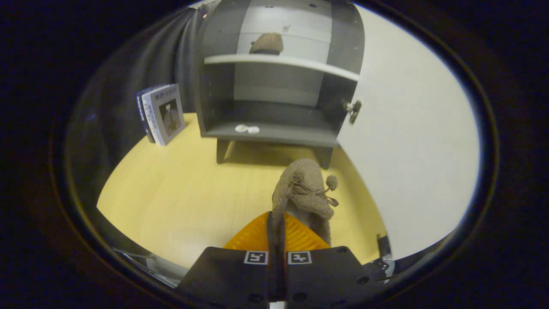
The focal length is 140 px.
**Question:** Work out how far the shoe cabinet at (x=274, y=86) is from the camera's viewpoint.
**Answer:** The shoe cabinet at (x=274, y=86) lies at roughly 45.9 centimeters from the camera.

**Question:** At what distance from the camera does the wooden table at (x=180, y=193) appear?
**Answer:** From the lens, the wooden table at (x=180, y=193) is about 26.8 centimeters away.

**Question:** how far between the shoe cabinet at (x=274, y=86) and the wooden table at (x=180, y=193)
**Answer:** Taking depth into account, the shoe cabinet at (x=274, y=86) and the wooden table at (x=180, y=193) are 50.2 centimeters apart.

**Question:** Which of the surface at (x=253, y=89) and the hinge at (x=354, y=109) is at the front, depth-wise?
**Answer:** Depth-wise, of the surface at (x=253, y=89) and the hinge at (x=354, y=109), the nearer is the hinge at (x=354, y=109).

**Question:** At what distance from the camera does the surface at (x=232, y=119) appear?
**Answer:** The range from the camera to the surface at (x=232, y=119) is 33.5 centimeters.

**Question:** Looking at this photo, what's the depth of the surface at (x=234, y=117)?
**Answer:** Measured from the camera, the surface at (x=234, y=117) is 34.7 centimeters away.

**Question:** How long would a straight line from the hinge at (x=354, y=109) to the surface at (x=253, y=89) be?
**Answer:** Between the hinge at (x=354, y=109) and the surface at (x=253, y=89), the distance is 37.5 centimeters.

